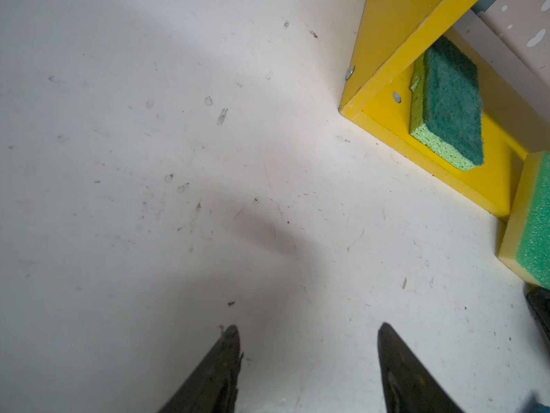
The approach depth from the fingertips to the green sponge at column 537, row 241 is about 11.4 cm.
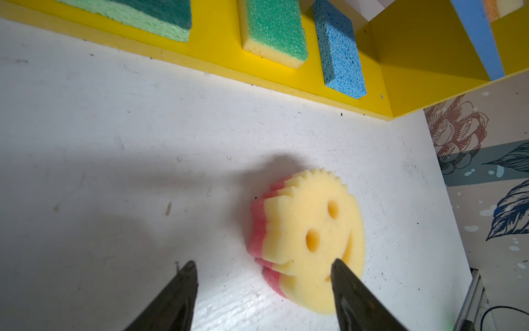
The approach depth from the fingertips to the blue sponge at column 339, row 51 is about 21.9 cm.
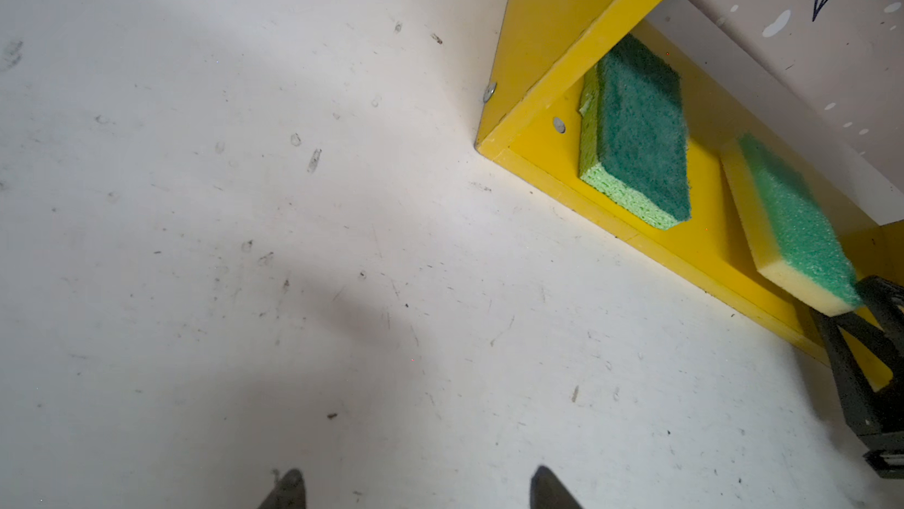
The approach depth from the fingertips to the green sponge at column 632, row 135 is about 15.5 cm.
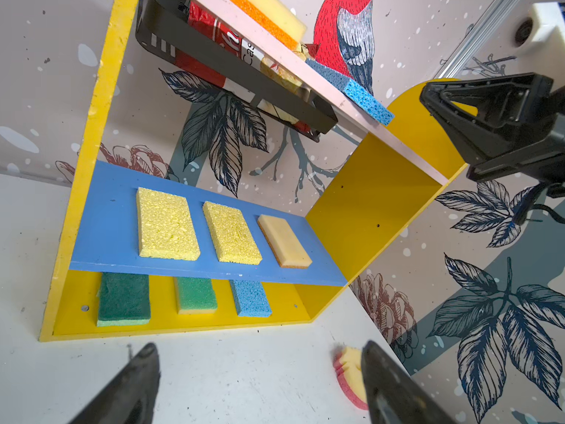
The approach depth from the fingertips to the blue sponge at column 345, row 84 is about 23.3 cm.
